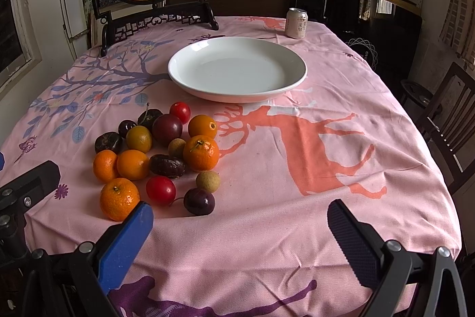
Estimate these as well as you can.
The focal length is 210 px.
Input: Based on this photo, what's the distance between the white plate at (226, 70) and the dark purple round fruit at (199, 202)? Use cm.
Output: Approximately 28.4 cm
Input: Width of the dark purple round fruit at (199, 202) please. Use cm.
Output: Approximately 3.0 cm
